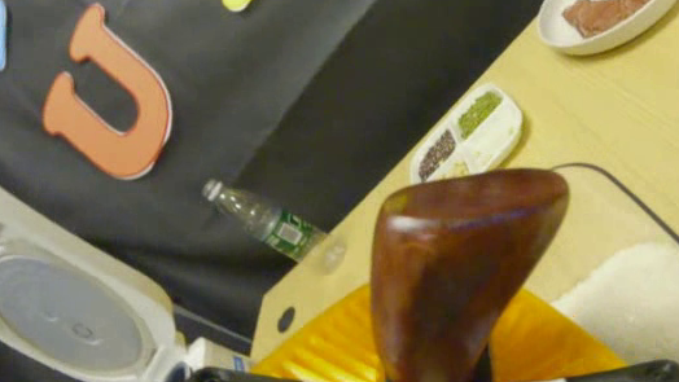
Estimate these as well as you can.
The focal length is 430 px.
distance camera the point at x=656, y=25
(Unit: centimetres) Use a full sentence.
The distance from the camera to the point at x=656, y=25 is 27 centimetres.
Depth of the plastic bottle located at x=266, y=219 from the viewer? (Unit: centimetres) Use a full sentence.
Measured from the camera, the plastic bottle located at x=266, y=219 is 58 centimetres away.
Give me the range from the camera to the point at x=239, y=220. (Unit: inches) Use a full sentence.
The point at x=239, y=220 lies at roughly 24 inches from the camera.
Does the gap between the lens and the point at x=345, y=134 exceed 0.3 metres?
Yes.
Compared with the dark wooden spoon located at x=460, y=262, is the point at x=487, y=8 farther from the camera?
Yes.
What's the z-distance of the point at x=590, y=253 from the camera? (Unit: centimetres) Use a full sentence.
The point at x=590, y=253 is at a depth of 23 centimetres.
